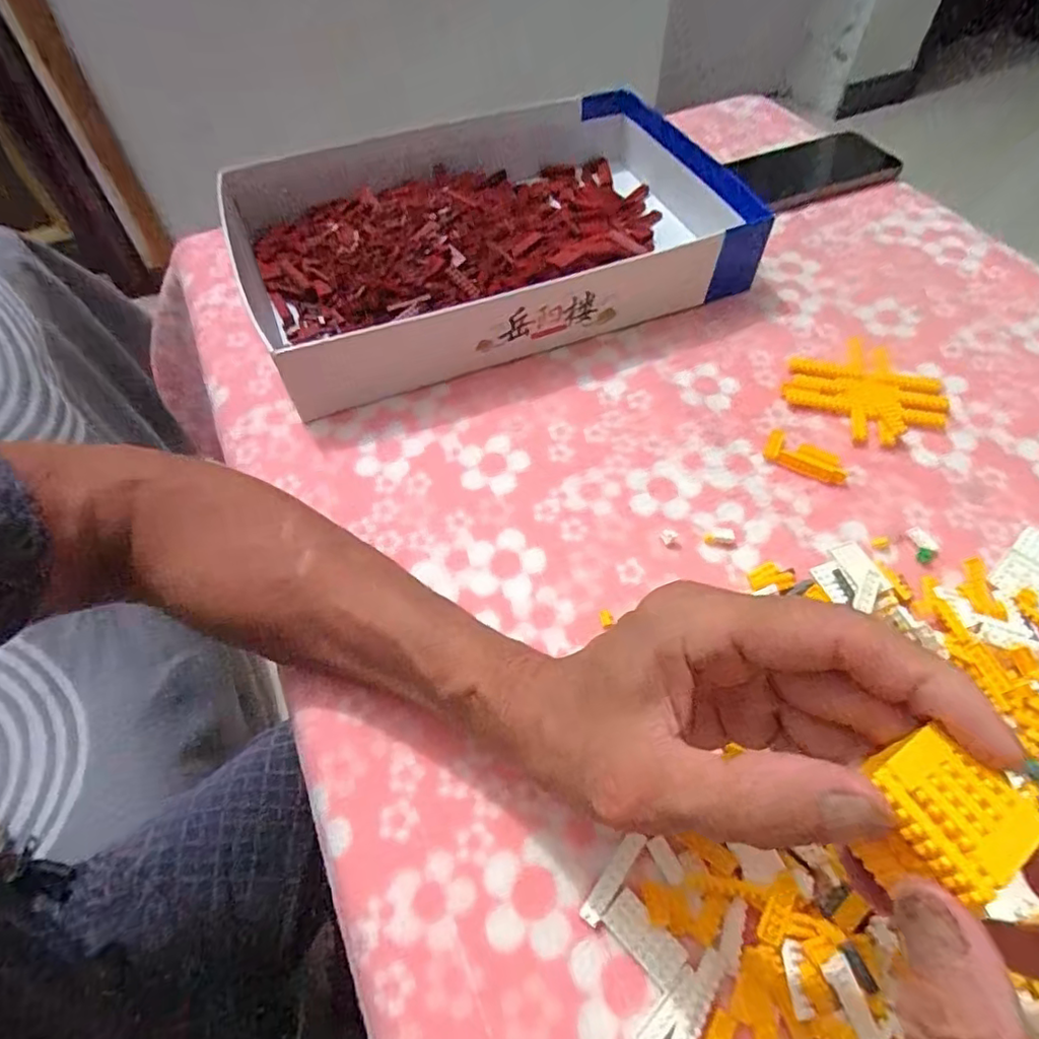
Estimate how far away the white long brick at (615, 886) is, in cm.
24.8
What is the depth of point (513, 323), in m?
0.436
